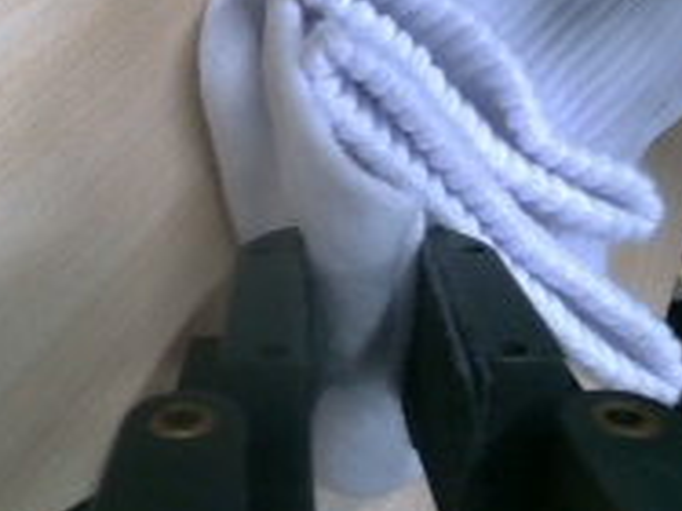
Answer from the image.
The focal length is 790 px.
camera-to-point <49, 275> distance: 10.2 cm
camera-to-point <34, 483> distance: 9.5 cm
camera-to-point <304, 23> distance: 11.0 cm
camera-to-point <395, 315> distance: 9.9 cm
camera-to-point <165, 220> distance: 11.6 cm
